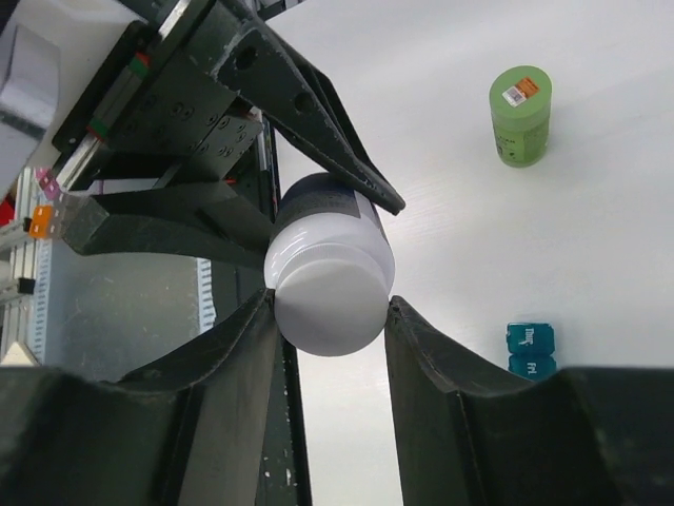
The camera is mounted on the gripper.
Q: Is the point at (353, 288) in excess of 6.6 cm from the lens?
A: Yes
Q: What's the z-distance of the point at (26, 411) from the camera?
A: ~3.5 cm
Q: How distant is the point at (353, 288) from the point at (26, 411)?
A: ~10.5 cm
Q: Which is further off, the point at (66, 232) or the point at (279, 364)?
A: The point at (279, 364)
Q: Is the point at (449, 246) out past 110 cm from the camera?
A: No
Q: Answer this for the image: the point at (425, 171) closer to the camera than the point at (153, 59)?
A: No
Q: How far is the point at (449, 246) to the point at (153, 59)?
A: ~37.7 cm
